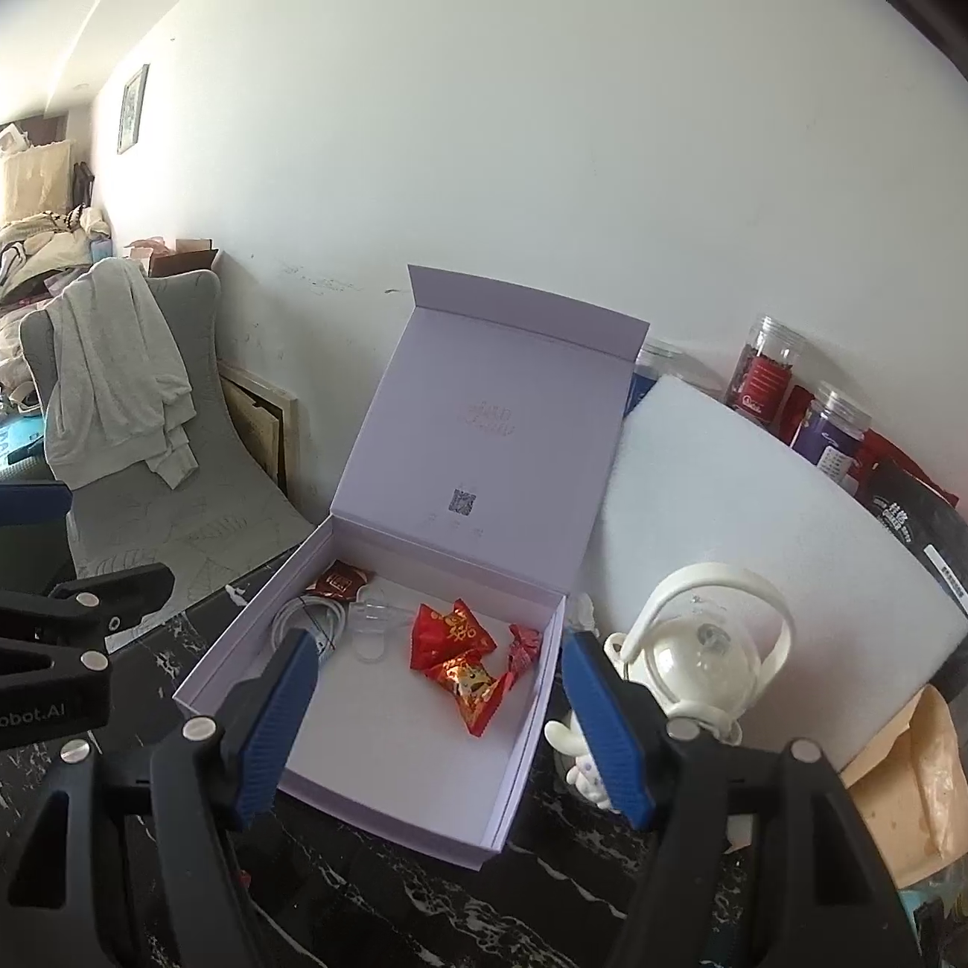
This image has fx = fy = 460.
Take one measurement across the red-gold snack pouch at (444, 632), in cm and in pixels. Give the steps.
Actual size ≈ 6.0 cm
Edge pixels: (411, 640), (480, 624)
Size in pixels = √((480 - 411)² + (640 - 624)²) = 71 px
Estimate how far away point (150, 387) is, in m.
0.752
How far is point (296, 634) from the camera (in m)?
0.106
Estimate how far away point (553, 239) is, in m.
0.467
